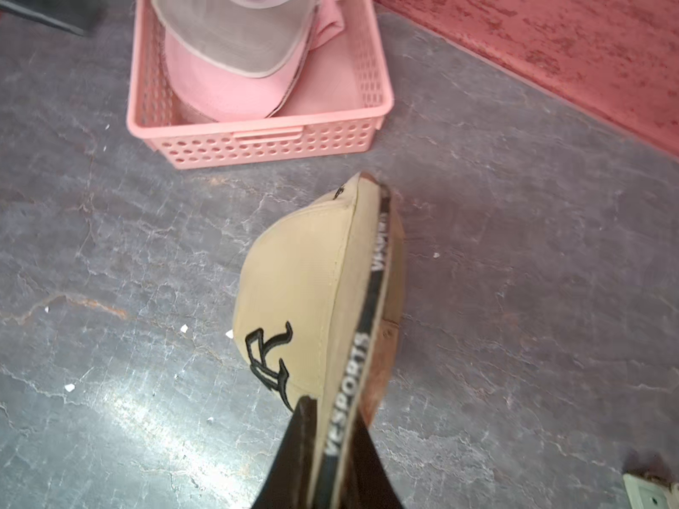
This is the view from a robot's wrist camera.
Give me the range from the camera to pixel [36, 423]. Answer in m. 0.256 metres.
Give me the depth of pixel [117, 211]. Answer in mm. 313 millimetres.
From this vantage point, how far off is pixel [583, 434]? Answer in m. 0.305 metres.
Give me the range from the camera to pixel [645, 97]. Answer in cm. 39.5 centimetres.
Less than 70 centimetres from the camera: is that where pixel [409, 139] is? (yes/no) Yes.
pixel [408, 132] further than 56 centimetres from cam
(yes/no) No.
